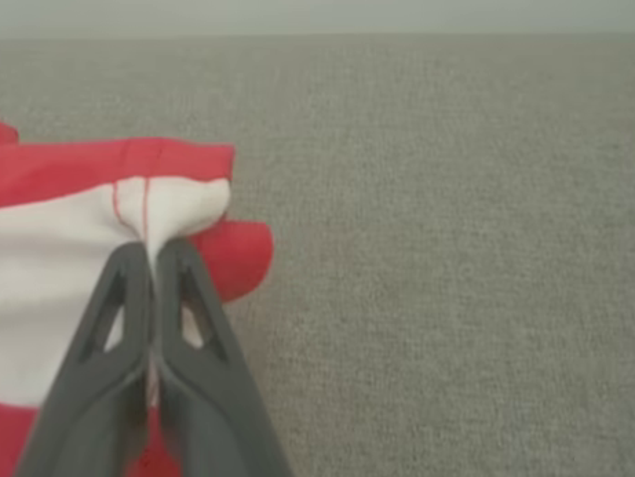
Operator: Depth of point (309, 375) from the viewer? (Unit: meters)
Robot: 0.164 meters
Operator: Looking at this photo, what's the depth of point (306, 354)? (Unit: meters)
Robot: 0.168 meters
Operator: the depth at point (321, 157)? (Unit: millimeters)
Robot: 220 millimeters
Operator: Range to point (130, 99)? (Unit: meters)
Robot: 0.242 meters
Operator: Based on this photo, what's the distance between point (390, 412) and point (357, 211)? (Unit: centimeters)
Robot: 6.4 centimeters
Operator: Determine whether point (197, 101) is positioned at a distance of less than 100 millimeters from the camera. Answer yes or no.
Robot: No
